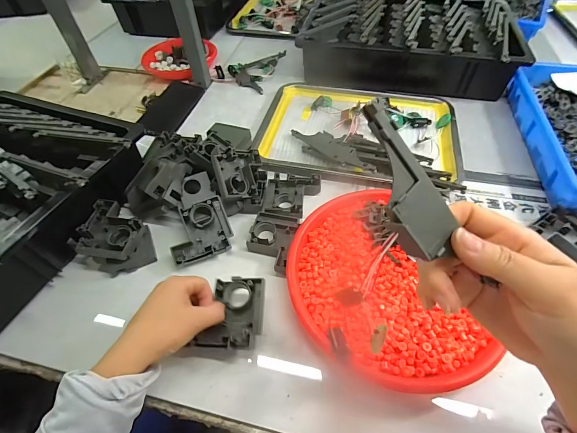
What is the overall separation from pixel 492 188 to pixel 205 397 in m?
0.502

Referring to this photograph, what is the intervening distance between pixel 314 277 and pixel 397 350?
118 millimetres

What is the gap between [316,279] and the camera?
368 mm

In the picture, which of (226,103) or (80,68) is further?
(80,68)

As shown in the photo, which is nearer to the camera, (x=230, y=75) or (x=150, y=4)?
(x=230, y=75)

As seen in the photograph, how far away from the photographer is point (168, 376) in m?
0.312

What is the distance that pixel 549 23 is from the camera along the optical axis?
0.832 meters

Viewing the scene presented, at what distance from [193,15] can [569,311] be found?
703 millimetres

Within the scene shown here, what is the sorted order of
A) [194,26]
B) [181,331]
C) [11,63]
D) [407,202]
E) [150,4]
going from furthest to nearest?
[11,63]
[150,4]
[194,26]
[181,331]
[407,202]

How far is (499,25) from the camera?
60.1 centimetres

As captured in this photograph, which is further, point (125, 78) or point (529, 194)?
point (125, 78)

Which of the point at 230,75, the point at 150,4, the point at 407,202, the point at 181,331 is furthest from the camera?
the point at 150,4

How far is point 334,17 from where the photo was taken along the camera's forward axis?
2.172 ft

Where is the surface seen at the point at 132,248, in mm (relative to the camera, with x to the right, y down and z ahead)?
(-203, 42, 397)

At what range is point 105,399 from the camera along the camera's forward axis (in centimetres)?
24.1

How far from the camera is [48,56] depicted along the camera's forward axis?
3.653ft

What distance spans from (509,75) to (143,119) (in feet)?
2.450

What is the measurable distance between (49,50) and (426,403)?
4.995ft

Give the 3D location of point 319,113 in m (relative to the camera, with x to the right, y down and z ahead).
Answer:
(0.062, -0.211, 0.618)

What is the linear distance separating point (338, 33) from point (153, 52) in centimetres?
47.0

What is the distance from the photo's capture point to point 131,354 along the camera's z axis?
0.264 meters

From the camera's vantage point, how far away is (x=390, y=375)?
30.4 centimetres

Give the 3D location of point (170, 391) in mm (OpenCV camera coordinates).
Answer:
(-119, 177, 307)
